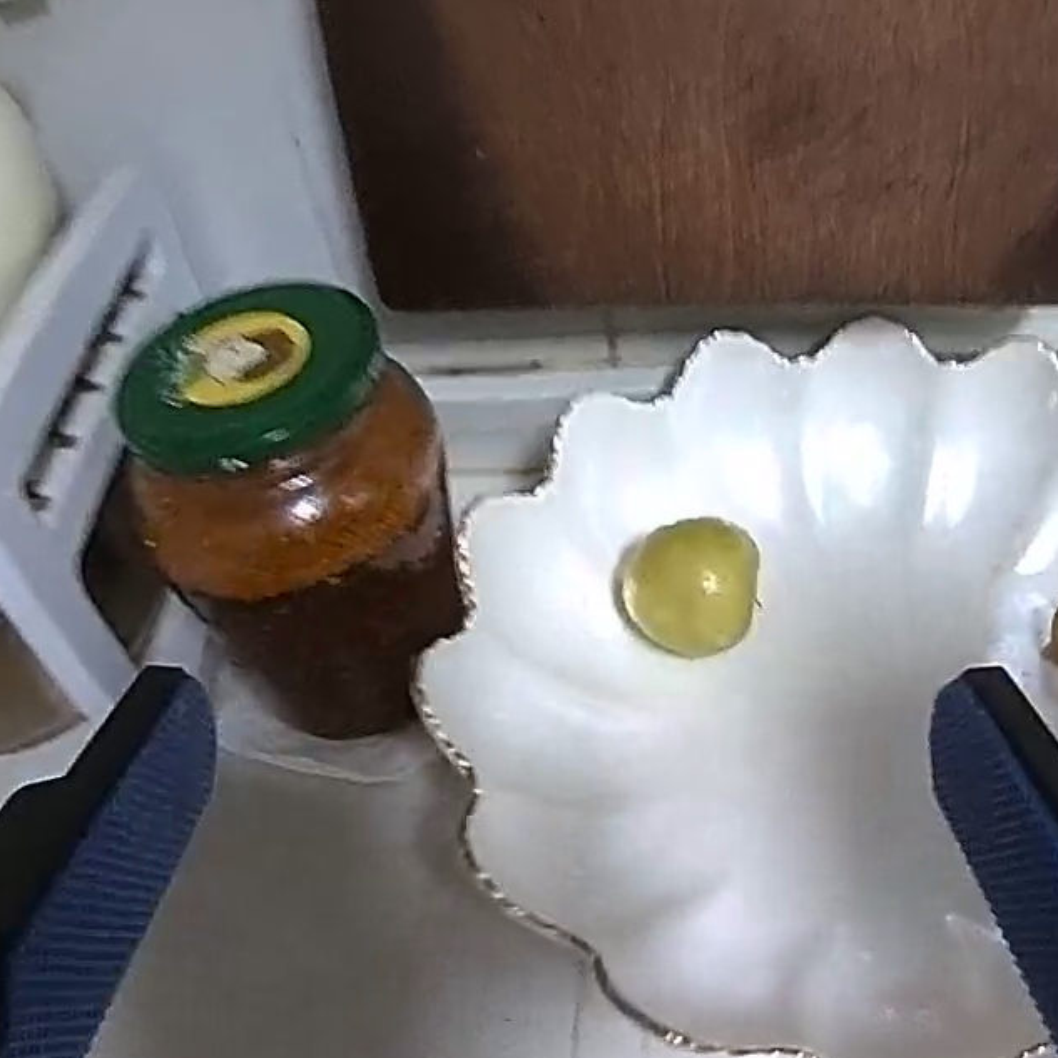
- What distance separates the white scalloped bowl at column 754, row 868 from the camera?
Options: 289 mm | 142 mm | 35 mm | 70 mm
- 289 mm
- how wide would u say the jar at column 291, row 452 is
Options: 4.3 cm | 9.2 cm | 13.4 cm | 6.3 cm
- 9.2 cm
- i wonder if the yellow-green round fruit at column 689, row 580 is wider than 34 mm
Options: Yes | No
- Yes
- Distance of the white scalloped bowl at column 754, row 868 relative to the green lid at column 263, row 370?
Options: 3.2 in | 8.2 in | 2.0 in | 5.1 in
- 8.2 in
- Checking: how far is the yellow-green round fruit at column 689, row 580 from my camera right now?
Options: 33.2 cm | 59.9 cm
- 33.2 cm
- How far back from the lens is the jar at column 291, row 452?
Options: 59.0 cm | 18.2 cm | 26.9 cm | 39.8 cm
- 26.9 cm
